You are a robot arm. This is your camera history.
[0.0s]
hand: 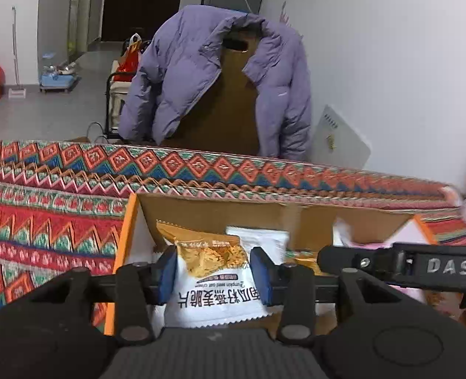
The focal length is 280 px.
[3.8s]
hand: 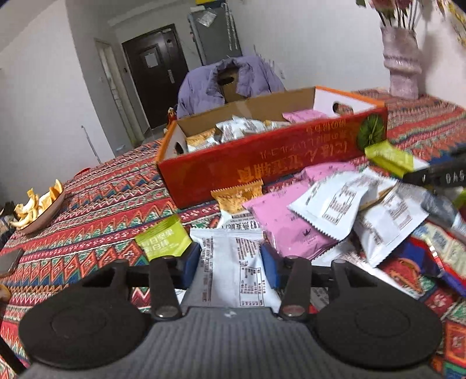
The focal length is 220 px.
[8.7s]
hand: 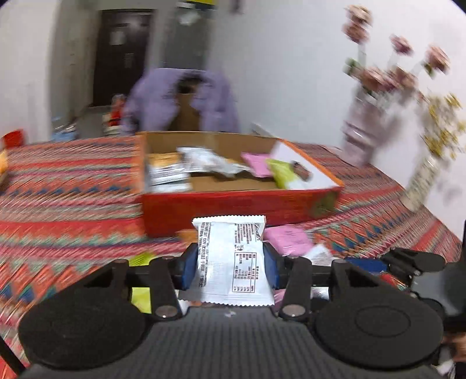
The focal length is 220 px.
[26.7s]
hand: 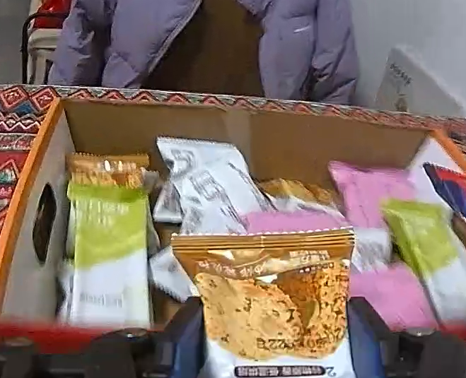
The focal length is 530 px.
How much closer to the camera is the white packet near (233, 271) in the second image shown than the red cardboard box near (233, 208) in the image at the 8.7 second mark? 14.8cm
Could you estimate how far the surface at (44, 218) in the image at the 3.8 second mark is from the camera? ~33.9cm
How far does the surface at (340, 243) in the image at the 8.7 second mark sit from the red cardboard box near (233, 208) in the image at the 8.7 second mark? ~19.2cm
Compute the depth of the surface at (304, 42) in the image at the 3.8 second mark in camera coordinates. ~110.1cm
